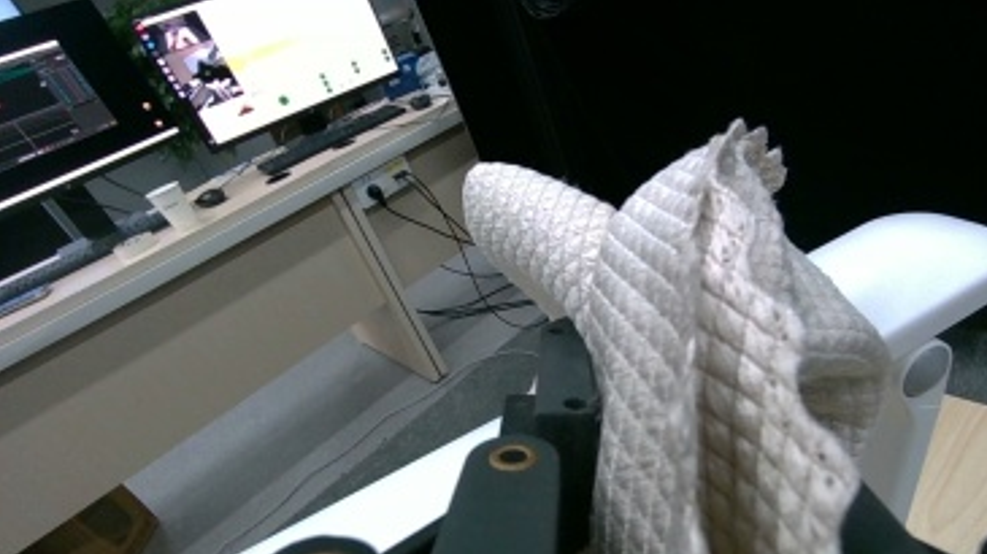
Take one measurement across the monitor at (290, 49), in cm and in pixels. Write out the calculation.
Real span ≈ 60.1 cm
Edge pixels: (171, 85), (379, 24)
Span in the image = √((379 − 171)² + (85 − 24)²) = 217 px
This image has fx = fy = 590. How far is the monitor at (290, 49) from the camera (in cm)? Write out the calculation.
Depth = focal length × real span / span in the image = 590 × 60.1 / 217 = 163.4 cm
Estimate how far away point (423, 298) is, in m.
2.413
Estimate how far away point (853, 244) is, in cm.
15.0
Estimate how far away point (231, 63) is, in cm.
162.7
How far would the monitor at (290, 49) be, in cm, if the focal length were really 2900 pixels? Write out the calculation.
Depth = focal length × real span / span in the image = 2900 × 60.1 / 217 = 803.2 cm
